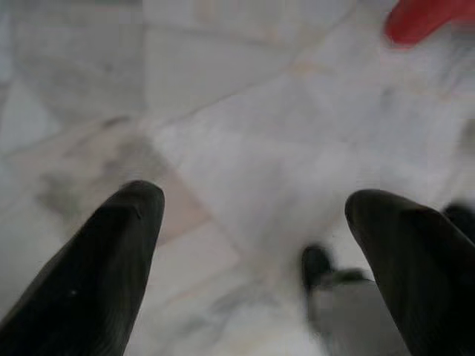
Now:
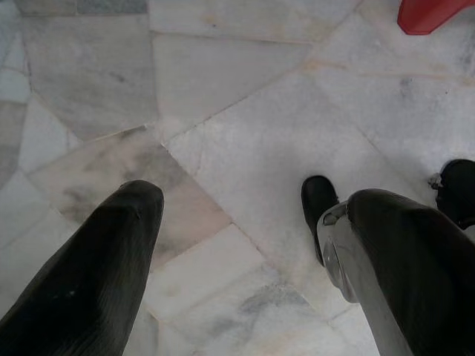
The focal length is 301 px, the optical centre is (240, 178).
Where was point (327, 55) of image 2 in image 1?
[315, 60]
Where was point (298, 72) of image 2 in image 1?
[286, 74]
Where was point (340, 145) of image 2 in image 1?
[322, 149]
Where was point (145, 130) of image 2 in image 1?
[129, 119]
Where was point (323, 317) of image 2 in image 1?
[295, 320]
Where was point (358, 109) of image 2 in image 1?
[342, 115]
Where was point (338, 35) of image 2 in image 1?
[327, 41]
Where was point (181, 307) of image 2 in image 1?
[152, 303]
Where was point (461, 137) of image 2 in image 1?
[438, 149]
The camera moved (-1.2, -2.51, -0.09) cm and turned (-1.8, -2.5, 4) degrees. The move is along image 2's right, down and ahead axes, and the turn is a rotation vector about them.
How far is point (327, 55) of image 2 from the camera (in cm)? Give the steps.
Match in image 1: (315, 60)
Lens distortion: small
With the camera's turn undone = (315, 60) rotated by (1.8, 2.5, -4) degrees = (321, 42)
Parallax in y = 42 − 55 = -13 px
Pixels from centre = 42 − 178 = -136 px
Depth = (focal length × move down − pixels from centre × move ahead) ÷ parallax = (301 × (-2.51) − (-136) × (-0.09)) ÷ (-13) = (-755.51 − 12.24) ÷ (-13) = -767.75 ÷ (-13) = 59.1 cm
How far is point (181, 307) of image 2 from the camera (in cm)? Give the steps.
Match in image 1: (152, 303)
Lens distortion: small
With the camera's turn undone = (152, 303) rotated by (1.8, 2.5, -4) degrees = (175, 296)
Parallax in y = 296 − 307 = -11 px
Pixels from centre = 296 − 178 = 118 px
Depth = (focal length × move down − pixels from centre × move ahead) ÷ parallax = (301 × (-2.51) − 118 × (-0.09)) ÷ (-11) = (-755.51 − (-10.62)) ÷ (-11) = -744.89 ÷ (-11) = 67.7 cm
